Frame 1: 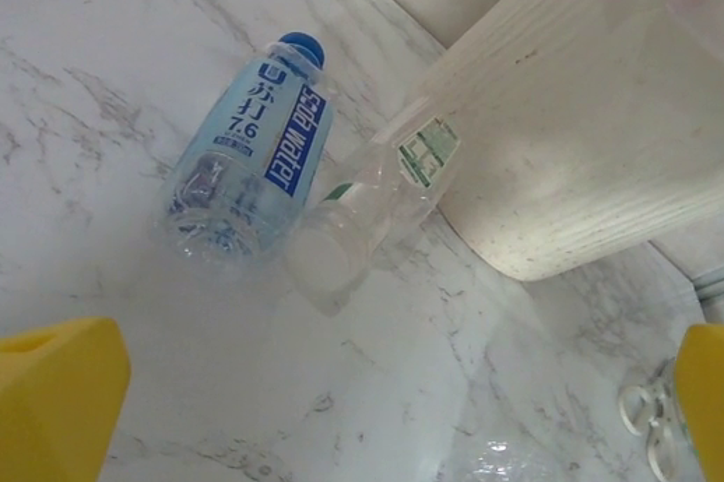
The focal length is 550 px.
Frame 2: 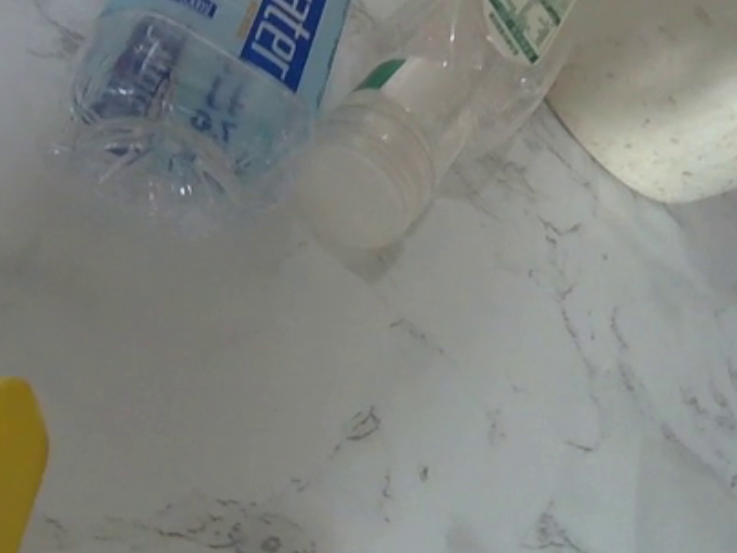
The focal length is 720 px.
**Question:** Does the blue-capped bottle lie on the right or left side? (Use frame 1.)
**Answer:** left

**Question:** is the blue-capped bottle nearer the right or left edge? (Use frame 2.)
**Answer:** left

